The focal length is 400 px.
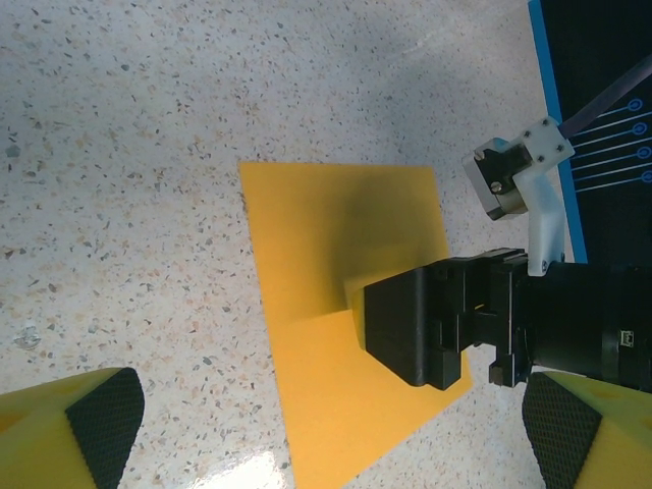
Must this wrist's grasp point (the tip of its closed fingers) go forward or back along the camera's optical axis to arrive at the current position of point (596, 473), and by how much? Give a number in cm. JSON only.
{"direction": "back", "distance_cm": 2.4}

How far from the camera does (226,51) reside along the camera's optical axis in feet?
0.73

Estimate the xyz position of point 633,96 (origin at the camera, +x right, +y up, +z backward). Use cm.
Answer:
(46.1, 22.2, -58.9)

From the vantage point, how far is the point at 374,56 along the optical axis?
31.6 cm

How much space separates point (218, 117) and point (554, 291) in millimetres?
193

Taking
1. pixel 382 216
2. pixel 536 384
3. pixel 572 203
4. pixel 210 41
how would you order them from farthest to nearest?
1. pixel 572 203
2. pixel 382 216
3. pixel 210 41
4. pixel 536 384

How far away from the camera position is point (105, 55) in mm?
178

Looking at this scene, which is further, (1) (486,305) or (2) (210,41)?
(2) (210,41)

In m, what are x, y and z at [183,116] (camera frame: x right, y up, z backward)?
(-0.072, 0.064, -0.200)

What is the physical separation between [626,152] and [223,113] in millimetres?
646

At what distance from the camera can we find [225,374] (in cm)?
19.6

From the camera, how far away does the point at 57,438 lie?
0.220 feet

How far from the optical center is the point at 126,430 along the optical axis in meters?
0.09

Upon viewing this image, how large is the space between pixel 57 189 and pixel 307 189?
133 millimetres

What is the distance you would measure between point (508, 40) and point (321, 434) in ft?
1.79

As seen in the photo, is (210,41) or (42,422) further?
(210,41)

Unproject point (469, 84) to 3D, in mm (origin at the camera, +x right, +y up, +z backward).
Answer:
(154, 172, -425)

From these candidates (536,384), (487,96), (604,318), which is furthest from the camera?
(487,96)

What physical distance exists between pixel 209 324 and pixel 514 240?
0.38 metres

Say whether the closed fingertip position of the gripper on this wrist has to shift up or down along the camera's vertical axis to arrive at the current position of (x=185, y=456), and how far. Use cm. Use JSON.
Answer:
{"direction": "down", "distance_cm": 6.2}

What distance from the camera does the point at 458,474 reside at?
316 mm

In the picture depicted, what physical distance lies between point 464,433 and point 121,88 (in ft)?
1.13

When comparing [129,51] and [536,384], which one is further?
[129,51]

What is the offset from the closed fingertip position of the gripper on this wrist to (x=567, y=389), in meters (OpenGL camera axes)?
(0.046, 0.006, 0.016)

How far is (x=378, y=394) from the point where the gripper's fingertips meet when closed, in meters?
0.19

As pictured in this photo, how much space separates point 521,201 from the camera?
203 mm

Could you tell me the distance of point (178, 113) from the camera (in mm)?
199
